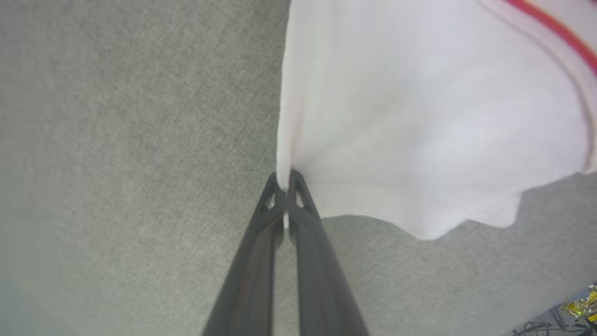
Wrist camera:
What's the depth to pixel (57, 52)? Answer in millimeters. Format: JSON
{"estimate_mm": 120}
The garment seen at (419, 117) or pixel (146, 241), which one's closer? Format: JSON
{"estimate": "garment seen at (419, 117)"}
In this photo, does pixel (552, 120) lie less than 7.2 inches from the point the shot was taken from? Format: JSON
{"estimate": true}
